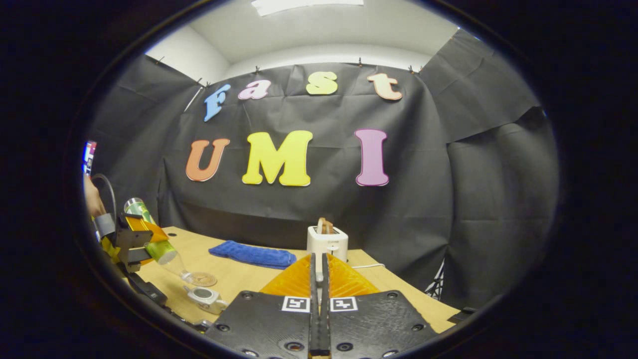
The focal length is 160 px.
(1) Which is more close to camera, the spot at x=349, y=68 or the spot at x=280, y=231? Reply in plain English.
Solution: The spot at x=280, y=231 is nearer the lens.
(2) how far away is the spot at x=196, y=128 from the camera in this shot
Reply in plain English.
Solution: Approximately 83.9 centimeters.
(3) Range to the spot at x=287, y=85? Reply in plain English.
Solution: Maybe 87.8 centimeters.
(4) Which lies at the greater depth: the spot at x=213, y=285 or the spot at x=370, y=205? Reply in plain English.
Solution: Farther: the spot at x=370, y=205
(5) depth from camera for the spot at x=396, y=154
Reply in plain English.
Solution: Close to 67.7 centimeters.
